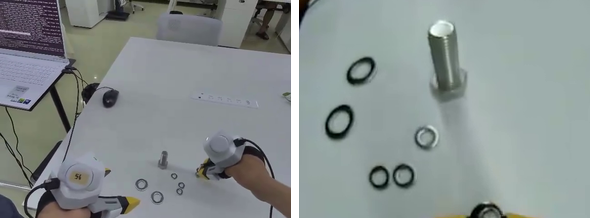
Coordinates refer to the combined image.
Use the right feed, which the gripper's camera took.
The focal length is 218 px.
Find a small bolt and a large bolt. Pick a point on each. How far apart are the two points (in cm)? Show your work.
Small bolt: pixel (486, 216), depth: about 12.7 cm
Large bolt: pixel (441, 55), depth: about 14.3 cm
Difference across the image: about 10.9 cm
Depth difference = 14.3 - 12.7 = 1.6 cm
Distance = sqrt(difference across the image^2 + depth difference^2) = sqrt(10.9^2 + 1.6^2) = 11.0 cm
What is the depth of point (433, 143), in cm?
16.6
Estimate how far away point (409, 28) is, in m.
0.225
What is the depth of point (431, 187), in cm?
15.1
